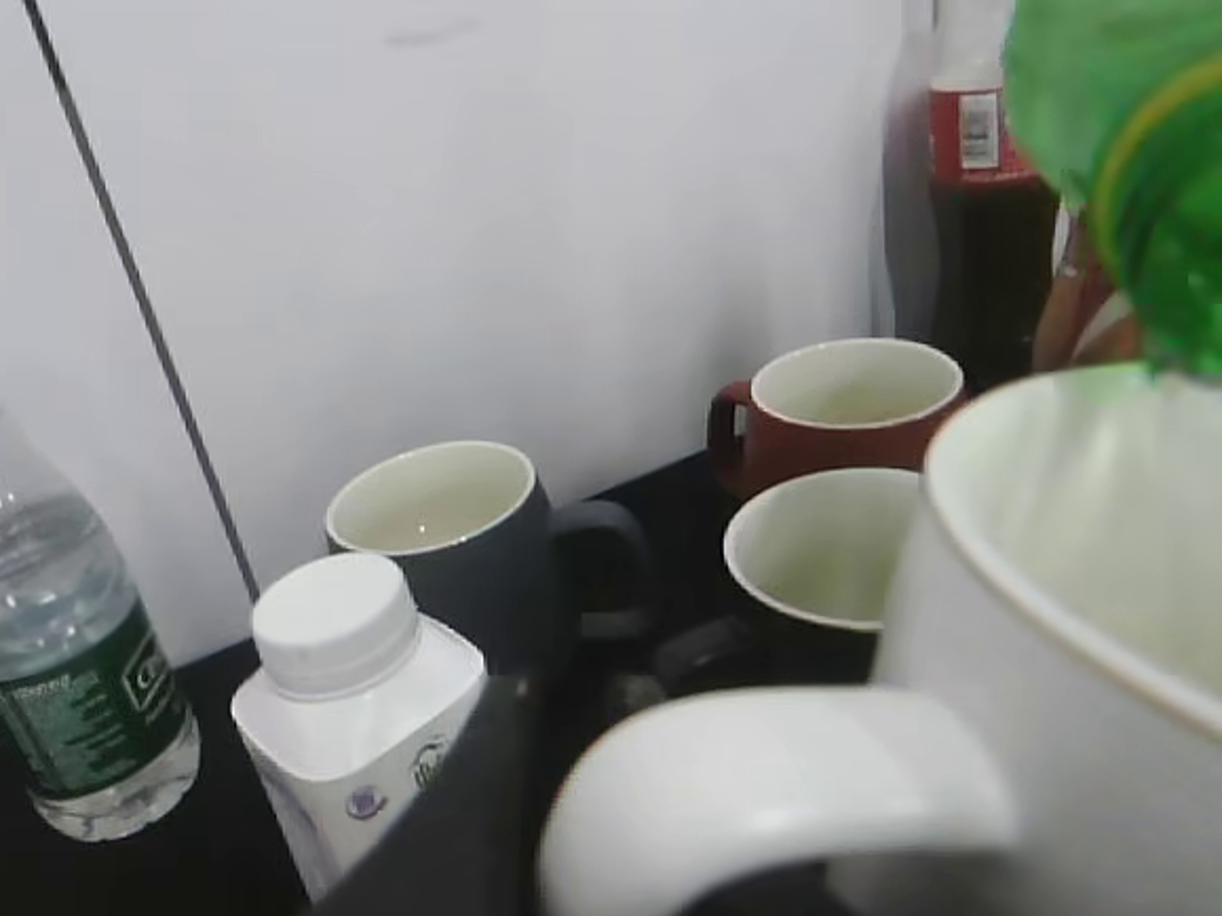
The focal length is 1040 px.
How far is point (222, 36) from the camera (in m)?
0.374
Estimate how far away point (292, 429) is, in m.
0.434
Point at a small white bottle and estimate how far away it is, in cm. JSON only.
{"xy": [351, 712], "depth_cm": 23.6}
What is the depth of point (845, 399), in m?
0.418
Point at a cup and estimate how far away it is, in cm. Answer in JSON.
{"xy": [459, 516], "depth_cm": 39.1}
